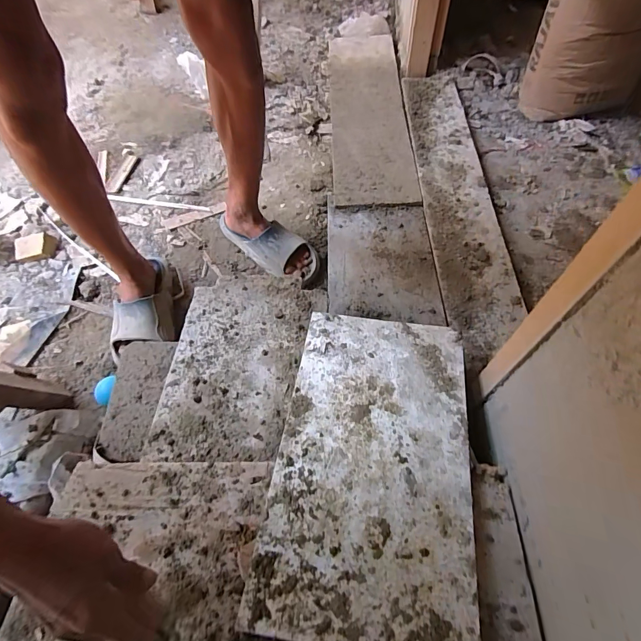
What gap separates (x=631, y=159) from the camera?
110.5 centimetres

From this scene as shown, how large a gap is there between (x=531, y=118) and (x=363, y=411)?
1242 millimetres

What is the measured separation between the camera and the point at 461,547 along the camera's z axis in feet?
1.366

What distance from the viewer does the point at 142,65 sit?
4.587 ft

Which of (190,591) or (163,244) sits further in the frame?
(163,244)

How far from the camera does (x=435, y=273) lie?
883 millimetres

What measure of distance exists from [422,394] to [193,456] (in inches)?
13.46

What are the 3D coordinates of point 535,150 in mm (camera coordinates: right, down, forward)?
(689, -542, 1156)

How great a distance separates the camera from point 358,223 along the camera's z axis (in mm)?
1003

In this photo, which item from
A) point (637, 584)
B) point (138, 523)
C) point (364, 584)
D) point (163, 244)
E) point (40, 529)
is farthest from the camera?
point (163, 244)

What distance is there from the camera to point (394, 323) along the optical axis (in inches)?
24.48

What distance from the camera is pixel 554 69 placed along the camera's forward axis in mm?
1078

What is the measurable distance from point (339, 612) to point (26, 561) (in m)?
0.290

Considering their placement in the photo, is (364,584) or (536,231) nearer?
(364,584)

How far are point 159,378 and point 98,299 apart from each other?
40.8cm

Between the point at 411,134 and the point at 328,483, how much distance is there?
106.6 cm

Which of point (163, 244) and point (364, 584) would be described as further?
point (163, 244)

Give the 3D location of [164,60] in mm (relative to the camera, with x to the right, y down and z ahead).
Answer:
(-564, -949, 1411)

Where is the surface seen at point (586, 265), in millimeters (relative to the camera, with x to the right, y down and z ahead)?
(244, -50, 327)

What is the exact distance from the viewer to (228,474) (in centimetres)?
51.5

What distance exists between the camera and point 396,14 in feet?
4.889

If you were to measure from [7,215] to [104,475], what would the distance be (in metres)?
0.940

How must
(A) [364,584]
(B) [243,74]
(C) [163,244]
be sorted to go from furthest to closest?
(C) [163,244], (B) [243,74], (A) [364,584]
